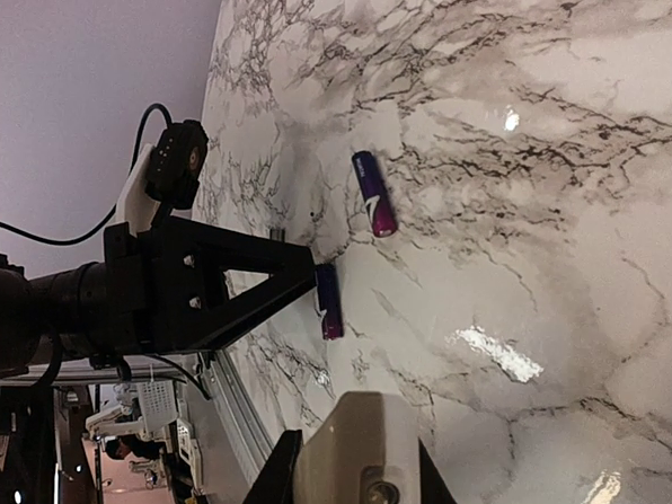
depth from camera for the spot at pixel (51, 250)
60.8 cm
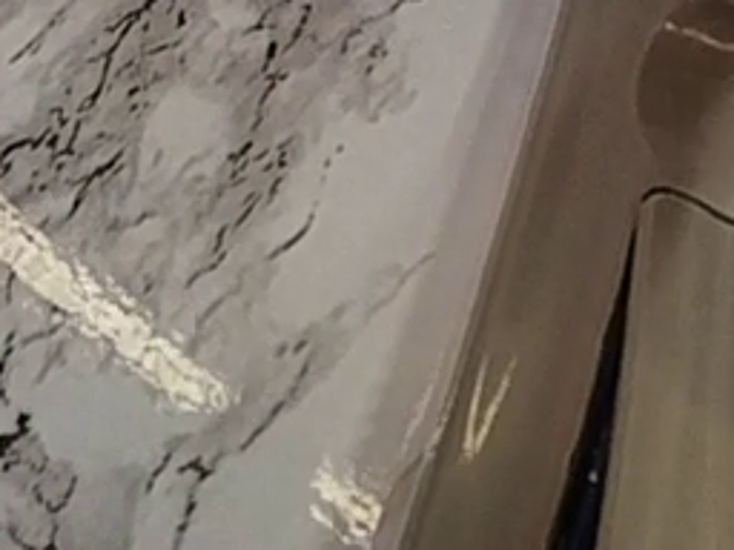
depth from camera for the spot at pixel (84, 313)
11.9 cm
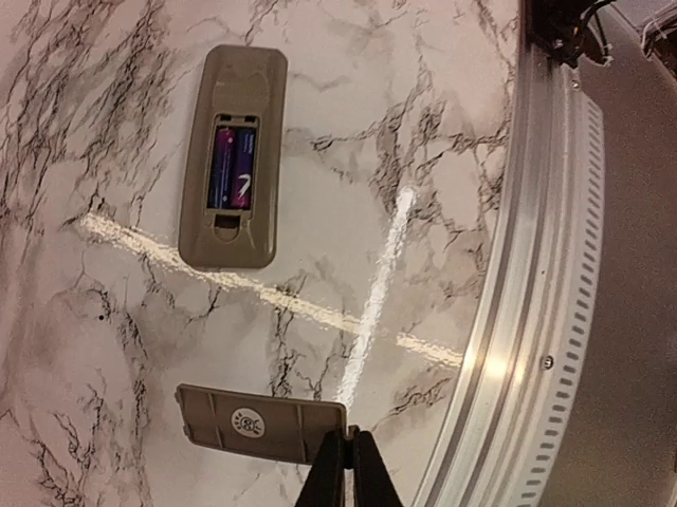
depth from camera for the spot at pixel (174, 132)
17.9 cm
